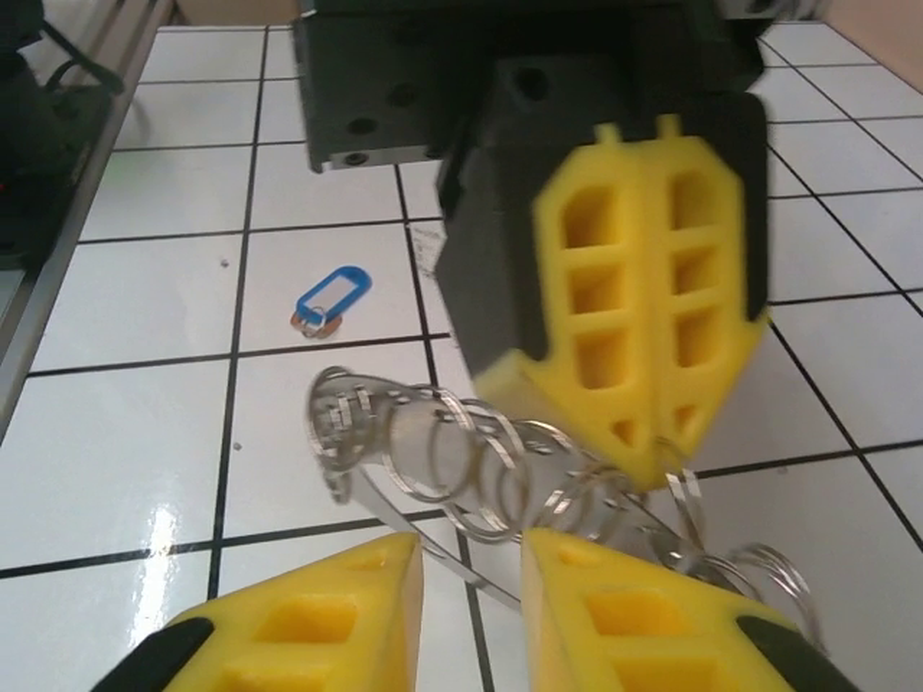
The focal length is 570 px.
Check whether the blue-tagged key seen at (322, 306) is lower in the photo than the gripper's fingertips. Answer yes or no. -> No
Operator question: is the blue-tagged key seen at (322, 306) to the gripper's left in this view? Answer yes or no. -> Yes
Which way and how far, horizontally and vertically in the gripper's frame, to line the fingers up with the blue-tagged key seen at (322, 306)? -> Left by 80 millimeters; down by 46 millimeters
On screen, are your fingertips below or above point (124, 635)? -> Above
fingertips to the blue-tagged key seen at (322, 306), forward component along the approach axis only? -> 225 millimeters
